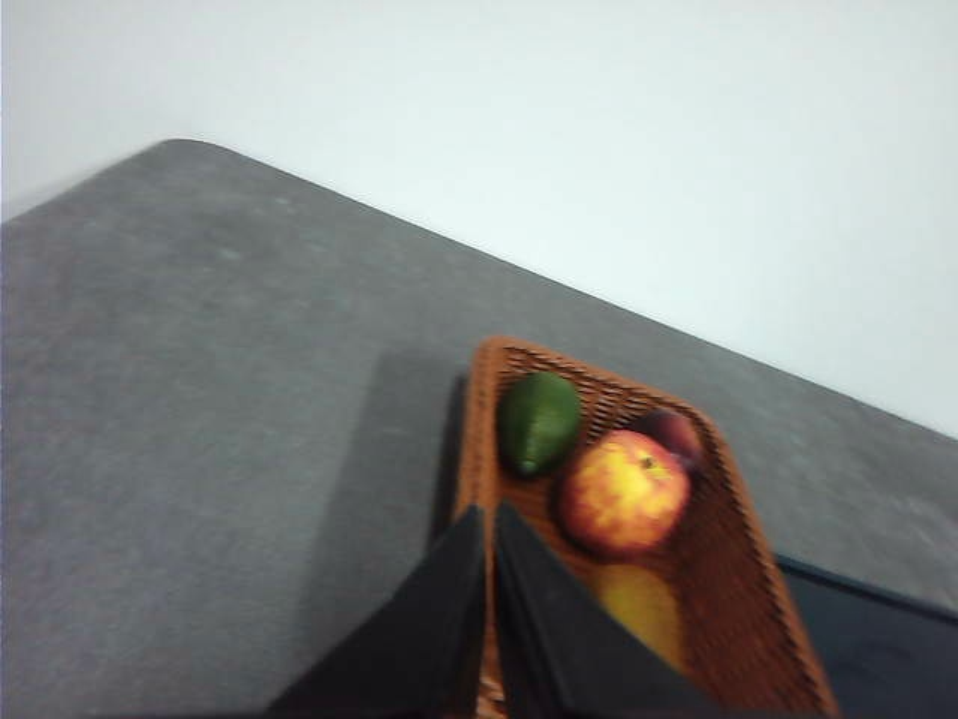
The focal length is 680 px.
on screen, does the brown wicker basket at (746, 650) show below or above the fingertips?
below
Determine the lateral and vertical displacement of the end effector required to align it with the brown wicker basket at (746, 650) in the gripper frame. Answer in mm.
135 millimetres right / 202 millimetres down
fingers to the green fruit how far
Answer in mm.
around 308 millimetres
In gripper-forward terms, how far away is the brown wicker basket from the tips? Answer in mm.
around 183 millimetres
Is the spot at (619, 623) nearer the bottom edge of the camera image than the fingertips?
yes
